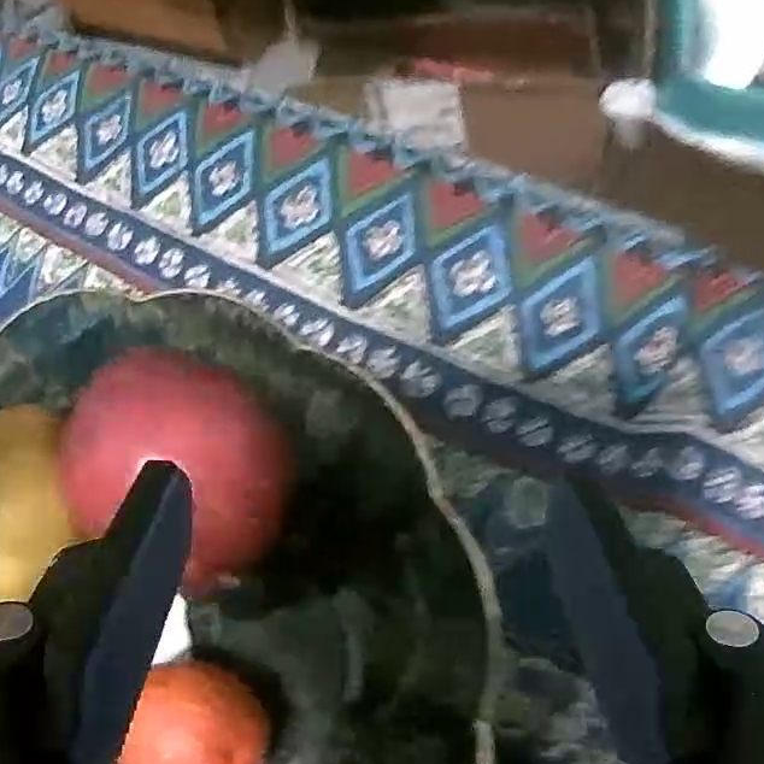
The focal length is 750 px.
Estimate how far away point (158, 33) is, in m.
0.81
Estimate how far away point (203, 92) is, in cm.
31.6
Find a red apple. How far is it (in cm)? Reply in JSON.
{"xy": [151, 405], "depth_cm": 20.4}
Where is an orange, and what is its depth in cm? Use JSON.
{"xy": [198, 736], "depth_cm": 17.1}
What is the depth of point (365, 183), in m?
0.28
